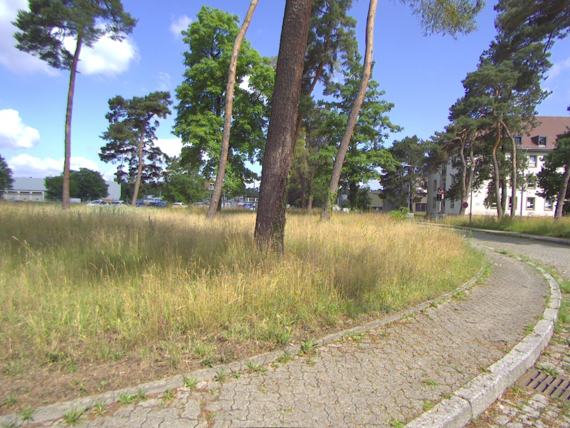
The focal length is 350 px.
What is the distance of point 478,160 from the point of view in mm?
46296

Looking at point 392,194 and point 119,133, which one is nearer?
point 119,133

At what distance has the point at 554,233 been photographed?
857 inches

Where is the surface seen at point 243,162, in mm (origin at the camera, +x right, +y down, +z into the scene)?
(-4026, -4690, 33362)

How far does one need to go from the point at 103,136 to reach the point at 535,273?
37376 mm

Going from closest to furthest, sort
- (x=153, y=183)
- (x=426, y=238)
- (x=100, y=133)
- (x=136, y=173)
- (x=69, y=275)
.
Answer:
(x=69, y=275), (x=426, y=238), (x=100, y=133), (x=136, y=173), (x=153, y=183)

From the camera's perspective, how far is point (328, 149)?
28739 mm

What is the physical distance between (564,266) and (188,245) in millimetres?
10517

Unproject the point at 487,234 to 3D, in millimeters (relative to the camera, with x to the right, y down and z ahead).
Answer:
(12006, 1174, 21187)

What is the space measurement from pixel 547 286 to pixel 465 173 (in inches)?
1482

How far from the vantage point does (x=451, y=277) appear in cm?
667

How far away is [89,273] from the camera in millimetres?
4710

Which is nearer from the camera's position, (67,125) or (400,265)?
(400,265)

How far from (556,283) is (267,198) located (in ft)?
20.5

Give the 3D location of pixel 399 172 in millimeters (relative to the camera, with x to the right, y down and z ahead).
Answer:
(26011, -9017, 80818)

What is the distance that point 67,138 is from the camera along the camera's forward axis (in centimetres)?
2779

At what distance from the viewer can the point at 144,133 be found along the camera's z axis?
1580 inches

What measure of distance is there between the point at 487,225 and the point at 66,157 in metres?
34.6

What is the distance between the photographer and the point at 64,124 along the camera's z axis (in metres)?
27.6

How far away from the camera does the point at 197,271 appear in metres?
5.18

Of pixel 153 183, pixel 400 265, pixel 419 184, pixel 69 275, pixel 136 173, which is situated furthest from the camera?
pixel 419 184

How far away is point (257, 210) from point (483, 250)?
9.20m

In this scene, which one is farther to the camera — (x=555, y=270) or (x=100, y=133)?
(x=100, y=133)
